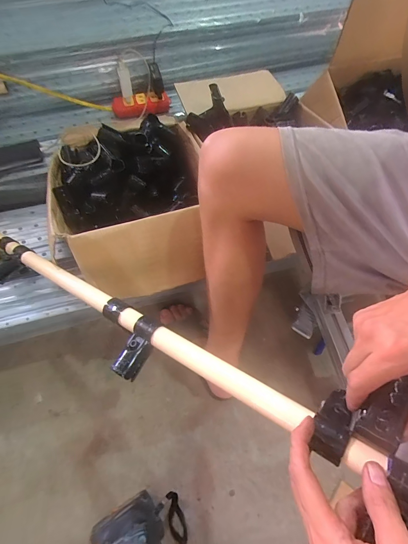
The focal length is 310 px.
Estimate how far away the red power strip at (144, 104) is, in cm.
87.5
